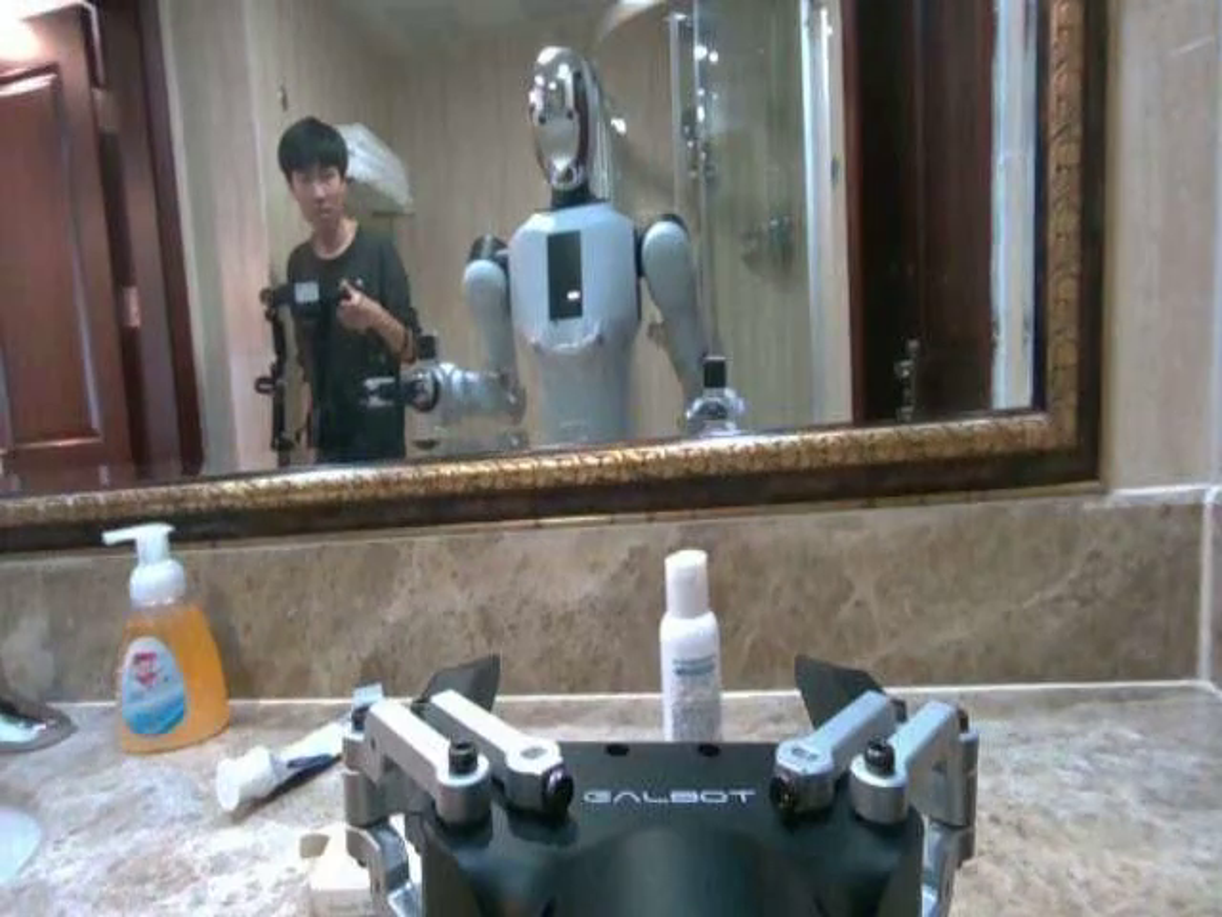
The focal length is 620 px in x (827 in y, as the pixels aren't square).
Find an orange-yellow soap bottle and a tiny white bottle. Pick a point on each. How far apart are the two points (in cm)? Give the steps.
Orange-yellow soap bottle: pixel (170, 652), depth ≈ 56.8 cm
Tiny white bottle: pixel (690, 648), depth ≈ 38.9 cm
Offset across the image ≈ 45.9 cm
Depth offset = 56.8 - 38.9 = 17.9 cm
Distance = √(offset across the image² + depth offset²) = √(45.9² + 17.9²) = 49.3 cm
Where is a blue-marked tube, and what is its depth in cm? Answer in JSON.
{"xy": [279, 770], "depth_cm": 48.3}
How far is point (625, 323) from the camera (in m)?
1.346
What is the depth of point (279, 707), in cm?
62.6
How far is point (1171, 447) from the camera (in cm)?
50.8
